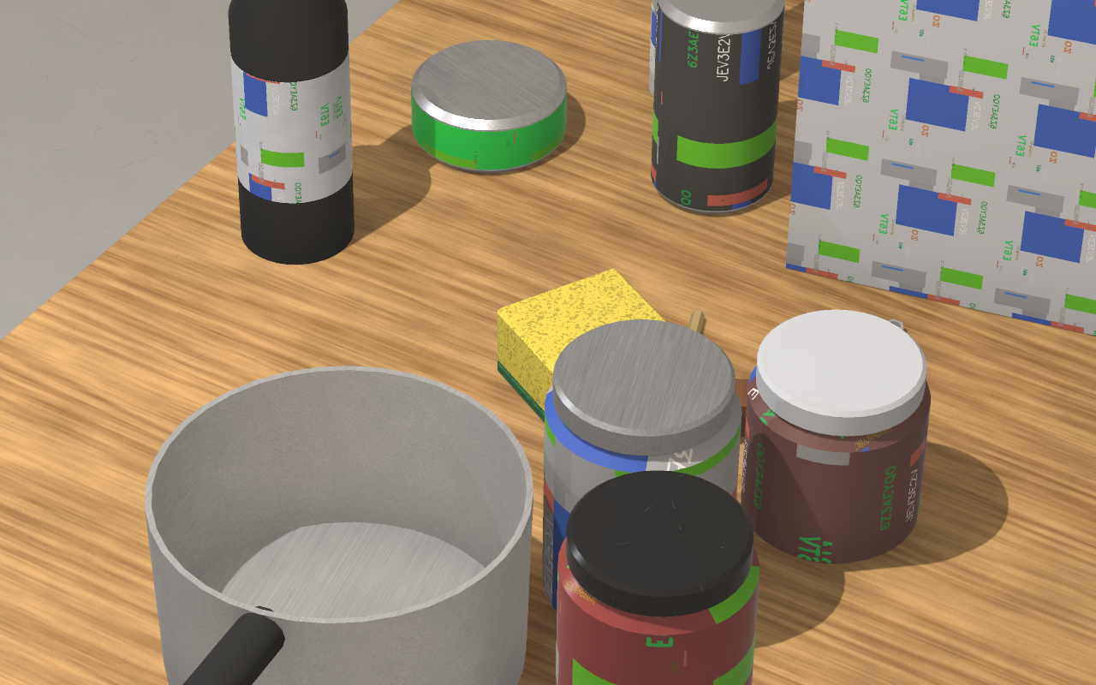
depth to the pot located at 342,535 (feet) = 5
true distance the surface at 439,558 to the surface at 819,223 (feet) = 1
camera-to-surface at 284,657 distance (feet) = 5
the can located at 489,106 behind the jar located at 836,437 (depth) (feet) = 1
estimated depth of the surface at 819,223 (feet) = 6
